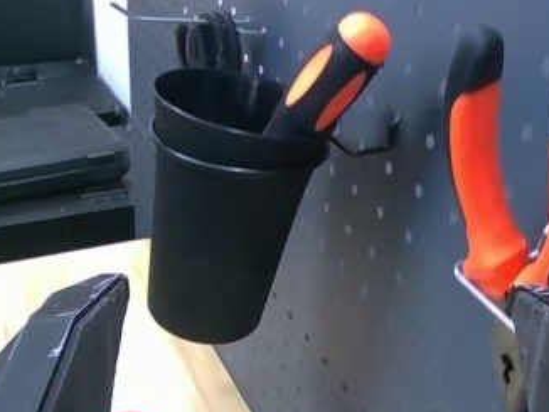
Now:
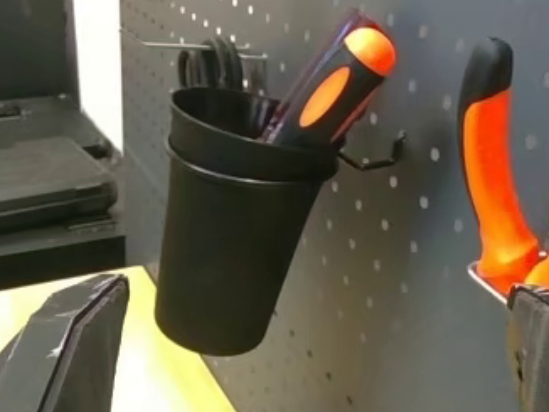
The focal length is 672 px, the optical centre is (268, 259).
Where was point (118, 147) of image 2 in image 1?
[130, 115]
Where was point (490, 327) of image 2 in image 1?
[478, 327]
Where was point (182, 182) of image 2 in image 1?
[168, 171]
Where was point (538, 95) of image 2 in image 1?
[534, 83]
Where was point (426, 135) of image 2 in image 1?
[422, 120]
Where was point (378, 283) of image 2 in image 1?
[373, 271]
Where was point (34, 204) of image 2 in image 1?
[46, 172]
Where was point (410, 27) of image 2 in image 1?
[407, 5]
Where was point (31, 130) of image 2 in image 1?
[46, 96]
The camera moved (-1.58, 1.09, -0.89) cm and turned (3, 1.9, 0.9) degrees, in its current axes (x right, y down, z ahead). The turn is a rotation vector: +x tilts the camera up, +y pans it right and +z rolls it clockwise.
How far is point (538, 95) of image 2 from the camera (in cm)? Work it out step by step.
Same point in image 1: (534, 83)
Lens distortion: small
Corrected for the turn = (534, 83) rotated by (-3, -1.9, -0.9) degrees = (503, 118)
Shift in x = 503 − 538 = -35 px
Pixels from centre = 503 − 268 = 235 px
Depth = (focal length × move right − pixels from centre × move ahead) ÷ shift = (672 × (-1.58) − 235 × (-0.89)) ÷ (-35) = (-1061.76 − (-209.15)) ÷ (-35) = -852.61 ÷ (-35) = 24.4 cm
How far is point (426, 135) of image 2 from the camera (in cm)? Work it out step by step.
Same point in image 1: (422, 120)
Lens distortion: small
Corrected for the turn = (422, 120) rotated by (-3, -1.9, -0.9) degrees = (395, 155)
Shift in x = 395 − 426 = -31 px
Pixels from centre = 395 − 268 = 127 px
Depth = (focal length × move right − pixels from centre × move ahead) ÷ shift = (672 × (-1.58) − 127 × (-0.89)) ÷ (-31) = (-1061.76 − (-113.03)) ÷ (-31) = -948.73 ÷ (-31) = 30.6 cm
